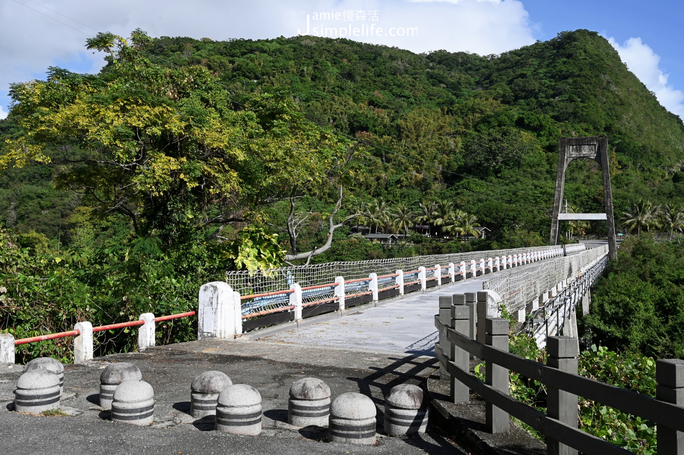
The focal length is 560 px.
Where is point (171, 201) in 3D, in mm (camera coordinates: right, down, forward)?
(-5231, -801, 17312)

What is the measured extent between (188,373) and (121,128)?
10.3m

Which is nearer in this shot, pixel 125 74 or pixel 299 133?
pixel 125 74

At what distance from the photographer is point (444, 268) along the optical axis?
23906 millimetres

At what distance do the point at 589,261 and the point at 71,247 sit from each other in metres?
30.7

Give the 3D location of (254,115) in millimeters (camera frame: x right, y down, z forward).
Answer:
(-3316, -4244, 21281)

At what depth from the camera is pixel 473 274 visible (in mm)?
26719

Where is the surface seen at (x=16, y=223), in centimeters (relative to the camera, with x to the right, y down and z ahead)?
(-3103, -37, 5375)

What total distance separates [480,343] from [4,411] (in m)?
4.38

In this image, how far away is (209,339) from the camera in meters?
10.0

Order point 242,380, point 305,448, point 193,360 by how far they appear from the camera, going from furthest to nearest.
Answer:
point 193,360
point 242,380
point 305,448

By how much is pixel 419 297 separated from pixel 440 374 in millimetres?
12603

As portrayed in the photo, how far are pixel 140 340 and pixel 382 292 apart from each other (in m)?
10.1

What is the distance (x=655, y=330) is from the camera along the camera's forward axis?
93.4 ft

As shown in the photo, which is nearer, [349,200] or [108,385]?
[108,385]

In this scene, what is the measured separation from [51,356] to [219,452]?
6.53 meters

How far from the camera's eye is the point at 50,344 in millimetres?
9414

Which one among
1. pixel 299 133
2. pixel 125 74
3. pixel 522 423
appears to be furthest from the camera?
pixel 299 133

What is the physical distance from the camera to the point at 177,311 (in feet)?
35.9

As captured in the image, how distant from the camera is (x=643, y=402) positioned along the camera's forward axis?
2.83 metres

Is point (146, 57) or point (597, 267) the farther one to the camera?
point (597, 267)

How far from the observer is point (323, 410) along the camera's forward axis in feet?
16.5

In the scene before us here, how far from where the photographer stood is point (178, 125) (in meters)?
16.0
